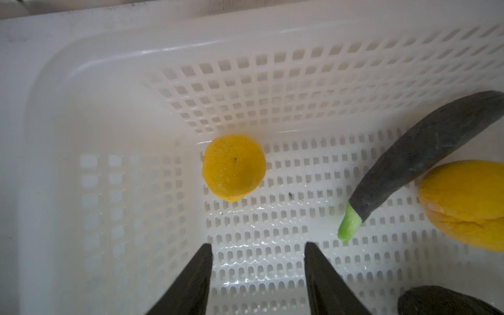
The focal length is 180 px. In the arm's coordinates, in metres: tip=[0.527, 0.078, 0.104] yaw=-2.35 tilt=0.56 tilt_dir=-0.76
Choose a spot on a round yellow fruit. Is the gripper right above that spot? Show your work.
Round yellow fruit: at (234, 167)
Spot straight below the gripper: (257, 214)
Gap right in the image ≈ -0.017 m
Gap up in the image ≈ 0.044 m
Image right, in the arm's axes = (cos(yaw), sin(yaw)) = (cos(-2.35), sin(-2.35)) = (-0.703, -0.711)
Image up, in the arm's axes = (-sin(yaw), cos(yaw)) = (0.711, -0.703)
Move = gap right × image right + gap up × image up = -0.017 × (-0.703, -0.711) + 0.044 × (0.711, -0.703) = (0.043, -0.019) m
Goal = tip + move = (0.527, 0.078) + (0.043, -0.019) = (0.570, 0.059) m
Length of the move = √(0.043² + (-0.019)²) = 0.047 m
Lined up (within 0.02 m)? 0.047 ≥ 0.02, so no
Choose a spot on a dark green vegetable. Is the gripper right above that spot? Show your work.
Dark green vegetable: at (425, 152)
Spot straight below the gripper: (257, 214)
Gap right in the image ≈ 0.136 m
Gap up in the image ≈ 0.054 m
Image right, in the arm's axes = (cos(yaw), sin(yaw)) = (cos(-2.35), sin(-2.35)) = (-0.703, -0.711)
Image up, in the arm's axes = (-sin(yaw), cos(yaw)) = (0.711, -0.703)
Move = gap right × image right + gap up × image up = 0.136 × (-0.703, -0.711) + 0.054 × (0.711, -0.703) = (-0.057, -0.135) m
Goal = tip + move = (0.527, 0.078) + (-0.057, -0.135) = (0.470, -0.057) m
Length of the move = √((-0.057)² + (-0.135)²) = 0.147 m
Lined up (within 0.02 m)? 0.147 ≥ 0.02, so no
